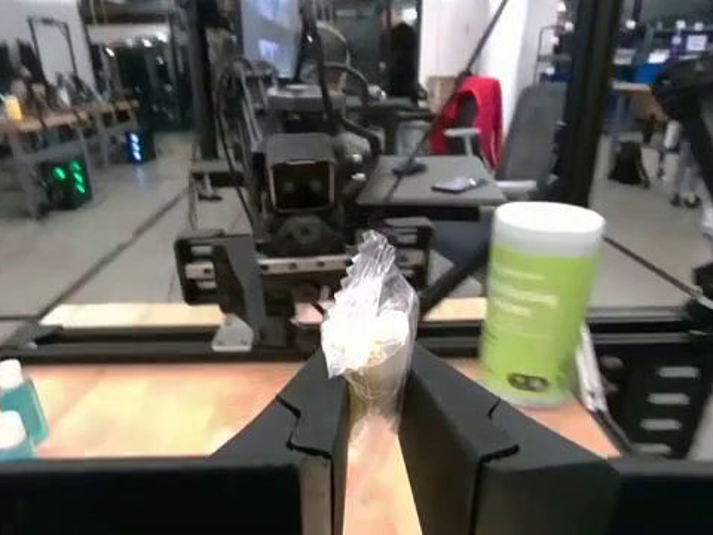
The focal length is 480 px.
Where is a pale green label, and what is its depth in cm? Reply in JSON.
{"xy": [538, 284], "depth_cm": 49.0}
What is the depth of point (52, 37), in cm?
515.7
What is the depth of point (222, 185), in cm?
129.3
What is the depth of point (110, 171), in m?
6.116
